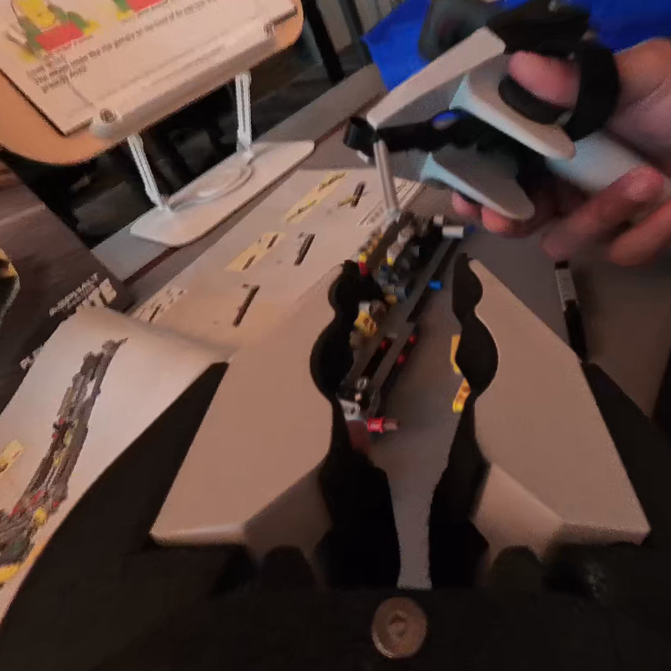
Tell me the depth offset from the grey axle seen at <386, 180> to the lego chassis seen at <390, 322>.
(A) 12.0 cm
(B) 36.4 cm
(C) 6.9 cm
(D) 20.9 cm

(A)

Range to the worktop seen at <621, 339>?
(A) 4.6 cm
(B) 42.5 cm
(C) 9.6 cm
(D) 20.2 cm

(D)

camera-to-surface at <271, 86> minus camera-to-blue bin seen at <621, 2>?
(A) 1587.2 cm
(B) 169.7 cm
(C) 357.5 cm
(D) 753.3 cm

(C)

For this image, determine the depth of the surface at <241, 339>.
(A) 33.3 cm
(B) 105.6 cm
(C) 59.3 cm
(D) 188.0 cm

(A)

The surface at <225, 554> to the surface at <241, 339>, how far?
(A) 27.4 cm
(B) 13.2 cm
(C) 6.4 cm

(A)

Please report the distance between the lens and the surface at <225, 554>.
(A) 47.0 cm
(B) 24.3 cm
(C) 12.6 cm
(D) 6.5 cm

(D)

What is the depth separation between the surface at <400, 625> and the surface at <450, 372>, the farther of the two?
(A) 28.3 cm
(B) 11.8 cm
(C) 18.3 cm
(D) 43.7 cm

(C)

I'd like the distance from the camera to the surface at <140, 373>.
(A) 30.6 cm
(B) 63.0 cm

(A)

